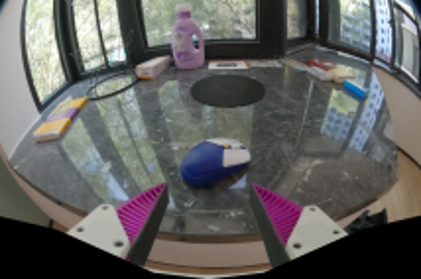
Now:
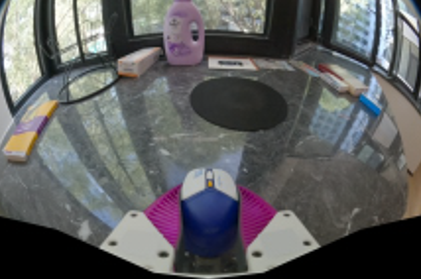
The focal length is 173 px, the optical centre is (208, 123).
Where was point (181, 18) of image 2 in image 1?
[184, 32]
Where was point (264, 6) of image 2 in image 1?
[254, 15]
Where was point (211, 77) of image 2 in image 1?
[208, 76]
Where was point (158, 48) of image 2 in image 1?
[168, 56]
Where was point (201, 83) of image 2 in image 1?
[200, 80]
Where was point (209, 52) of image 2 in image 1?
[210, 57]
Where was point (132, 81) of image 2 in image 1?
[148, 82]
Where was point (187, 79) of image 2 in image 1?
[190, 78]
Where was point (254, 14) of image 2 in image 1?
[246, 22]
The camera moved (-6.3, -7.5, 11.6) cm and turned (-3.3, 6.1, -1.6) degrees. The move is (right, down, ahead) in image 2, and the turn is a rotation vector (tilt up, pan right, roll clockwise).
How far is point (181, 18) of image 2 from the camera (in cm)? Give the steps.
Same point in image 1: (184, 32)
Lens distortion: too large to triangulate
Depth ~ 43.5 cm
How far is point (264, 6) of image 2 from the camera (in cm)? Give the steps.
Same point in image 1: (254, 15)
Lens distortion: too large to triangulate
Depth ~ 52.8 cm
